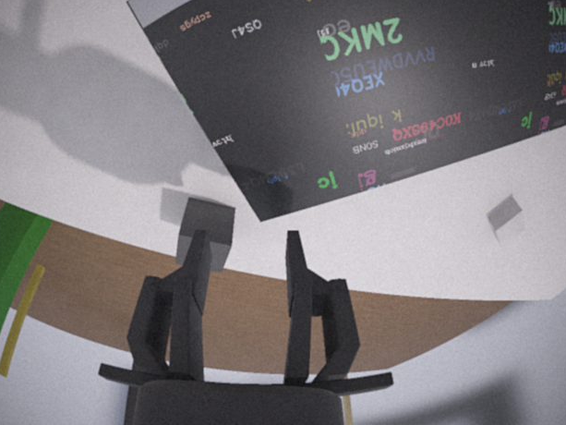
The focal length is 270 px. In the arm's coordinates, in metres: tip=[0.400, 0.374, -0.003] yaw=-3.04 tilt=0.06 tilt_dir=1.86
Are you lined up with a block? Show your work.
Block: at (215, 226)
Spot straight below the gripper: (250, 187)
Offset right in the image ~ -0.023 m
Offset up in the image ~ -0.015 m
Image right, in the arm's axes = (cos(yaw), sin(yaw)) = (cos(-3.04), sin(-3.04)) = (-0.995, -0.101)
Image up, in the arm's axes = (-sin(yaw), cos(yaw)) = (0.101, -0.995)
Move = offset right * image right + offset up * image up = -0.023 * (-0.995, -0.101) + (-0.015) * (0.101, -0.995) = (0.021, 0.017) m
Target = tip + move = (0.400, 0.374) + (0.021, 0.017) = (0.421, 0.391) m
Length of the move = sqrt(0.021**2 + 0.017**2) = 0.027 m
Lined up (within 0.02 m)? 0.027 >= 0.02, so no
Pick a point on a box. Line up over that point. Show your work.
Box: at (367, 75)
Spot straight below the gripper: (250, 187)
Offset right in the image ~ 0.049 m
Offset up in the image ~ 0.084 m
Image right, in the arm's axes = (cos(yaw), sin(yaw)) = (cos(-3.04), sin(-3.04)) = (-0.995, -0.101)
Image up, in the arm's axes = (-sin(yaw), cos(yaw)) = (0.101, -0.995)
Move = offset right * image right + offset up * image up = 0.049 * (-0.995, -0.101) + 0.084 * (0.101, -0.995) = (-0.040, -0.089) m
Target = tip + move = (0.400, 0.374) + (-0.040, -0.089) = (0.360, 0.285) m
Length of the move = sqrt((-0.040)**2 + (-0.089)**2) = 0.098 m
Lined up to begin with (within 0.02 m)? 0.098 >= 0.02, so no
